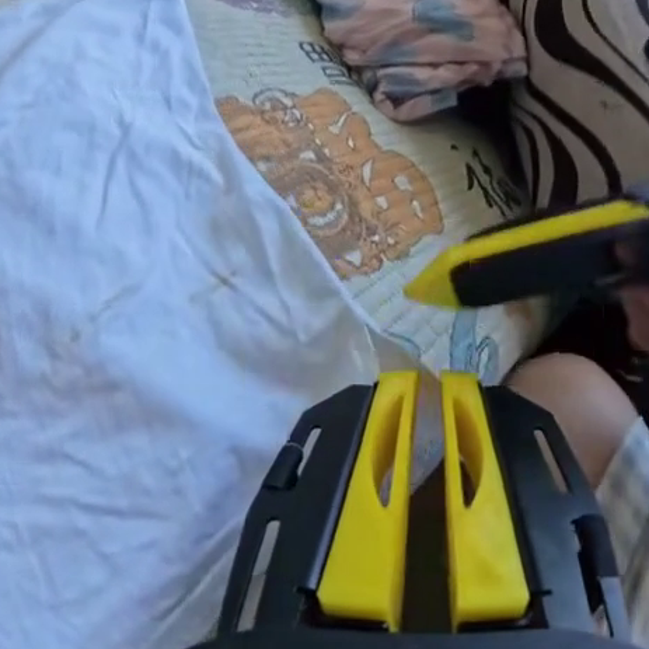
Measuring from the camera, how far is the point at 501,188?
0.403 metres

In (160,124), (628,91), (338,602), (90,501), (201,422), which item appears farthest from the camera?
(628,91)

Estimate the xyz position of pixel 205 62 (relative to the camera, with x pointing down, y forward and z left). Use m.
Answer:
(-0.195, 0.263, 0.100)

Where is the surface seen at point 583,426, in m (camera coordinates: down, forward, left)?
(0.063, 0.204, -0.160)

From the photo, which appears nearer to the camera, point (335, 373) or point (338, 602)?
point (338, 602)

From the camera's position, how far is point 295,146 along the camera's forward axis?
0.889 feet

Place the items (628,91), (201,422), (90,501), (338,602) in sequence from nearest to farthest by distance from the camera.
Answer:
(338,602) → (90,501) → (201,422) → (628,91)

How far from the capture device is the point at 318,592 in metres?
0.060

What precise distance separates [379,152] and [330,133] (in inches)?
1.82

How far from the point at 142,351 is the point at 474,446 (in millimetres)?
133

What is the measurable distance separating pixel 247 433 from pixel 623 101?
0.397 metres

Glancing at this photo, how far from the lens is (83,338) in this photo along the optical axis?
149mm

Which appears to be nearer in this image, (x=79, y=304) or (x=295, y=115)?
(x=79, y=304)

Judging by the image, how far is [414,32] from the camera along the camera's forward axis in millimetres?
321

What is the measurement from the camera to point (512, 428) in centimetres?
8.6

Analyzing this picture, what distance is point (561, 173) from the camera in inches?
12.52

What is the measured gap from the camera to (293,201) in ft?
0.821

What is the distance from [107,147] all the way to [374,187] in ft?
0.617

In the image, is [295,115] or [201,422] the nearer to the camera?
[201,422]

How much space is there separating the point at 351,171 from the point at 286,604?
0.282 metres

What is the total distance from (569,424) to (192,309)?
22.4cm

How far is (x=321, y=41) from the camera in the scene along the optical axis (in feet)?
1.156

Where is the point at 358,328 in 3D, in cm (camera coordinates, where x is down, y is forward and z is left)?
(0.2, 21.3, -1.8)
